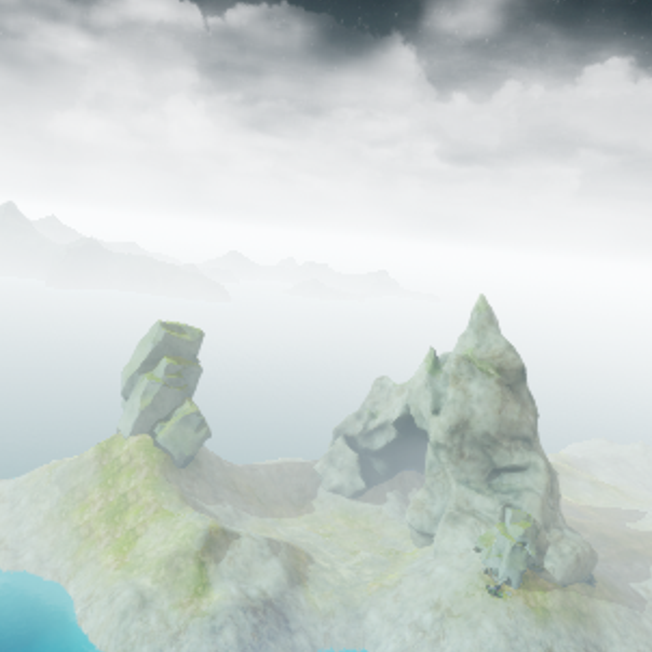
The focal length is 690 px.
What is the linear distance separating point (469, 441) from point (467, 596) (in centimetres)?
1781

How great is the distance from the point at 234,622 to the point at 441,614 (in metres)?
20.2

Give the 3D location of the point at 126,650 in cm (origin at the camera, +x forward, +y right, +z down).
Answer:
(6060, -1811, 2971)

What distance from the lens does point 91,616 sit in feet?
212

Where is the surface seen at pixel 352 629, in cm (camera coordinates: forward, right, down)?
(6805, 251, 3065)

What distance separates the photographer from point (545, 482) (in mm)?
79235

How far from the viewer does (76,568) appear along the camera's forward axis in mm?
72200

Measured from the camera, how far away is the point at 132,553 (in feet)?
232

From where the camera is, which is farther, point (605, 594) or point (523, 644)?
point (605, 594)

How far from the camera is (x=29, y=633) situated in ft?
222

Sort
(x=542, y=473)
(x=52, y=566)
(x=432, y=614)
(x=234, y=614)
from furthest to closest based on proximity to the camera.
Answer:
(x=542, y=473) → (x=52, y=566) → (x=432, y=614) → (x=234, y=614)

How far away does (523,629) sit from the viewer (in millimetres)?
65874

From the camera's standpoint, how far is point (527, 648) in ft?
212

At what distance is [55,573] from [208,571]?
18.6 meters

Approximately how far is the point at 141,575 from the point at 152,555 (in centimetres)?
258

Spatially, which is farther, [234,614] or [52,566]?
[52,566]

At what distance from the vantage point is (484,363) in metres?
80.8

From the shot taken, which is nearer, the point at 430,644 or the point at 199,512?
the point at 430,644

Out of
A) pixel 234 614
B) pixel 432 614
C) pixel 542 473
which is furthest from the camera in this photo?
pixel 542 473

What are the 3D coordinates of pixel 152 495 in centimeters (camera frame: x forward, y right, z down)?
(7742, -2001, 1993)

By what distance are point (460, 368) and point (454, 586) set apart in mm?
23965

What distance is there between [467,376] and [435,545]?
62.8 feet

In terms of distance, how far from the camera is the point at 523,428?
265ft
